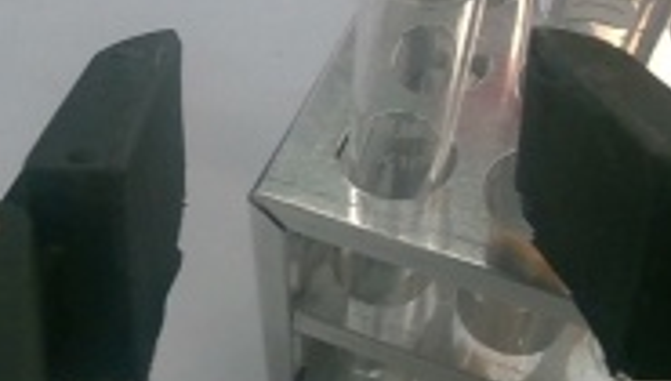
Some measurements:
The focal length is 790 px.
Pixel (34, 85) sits 0.234 m from the camera.
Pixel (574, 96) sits 0.087 m from the camera.
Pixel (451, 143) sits 0.114 m from the camera.
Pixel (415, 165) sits 0.114 m from the camera.
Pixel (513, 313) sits 0.127 m from the camera.
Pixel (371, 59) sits 0.099 m from the camera.
